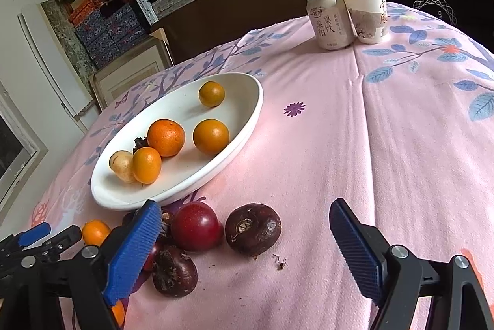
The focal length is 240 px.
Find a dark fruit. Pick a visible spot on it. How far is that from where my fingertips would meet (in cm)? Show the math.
Where the fingertips would meet: pixel (248, 204), depth ≈ 12.9 cm
Dark fruit: pixel (253, 229), depth ≈ 15.8 cm
Forward = object depth − fingertip depth = 15.8 − 12.9 = 2.9 cm
Right of the fingertips ≈ 0.4 cm
Down from the fingertips ≈ 2.6 cm
Straight-line distance = √(forward² + right² + down²) = √(2.9² + 0.4² + 2.6²) = 3.9 cm
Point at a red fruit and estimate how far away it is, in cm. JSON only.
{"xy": [196, 226], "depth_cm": 16.1}
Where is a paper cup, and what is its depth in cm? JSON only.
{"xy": [367, 11], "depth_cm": 28.1}
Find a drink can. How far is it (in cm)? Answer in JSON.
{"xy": [328, 19], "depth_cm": 32.0}
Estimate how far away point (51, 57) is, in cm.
109.2
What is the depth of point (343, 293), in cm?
11.3
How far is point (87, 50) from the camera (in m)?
1.35
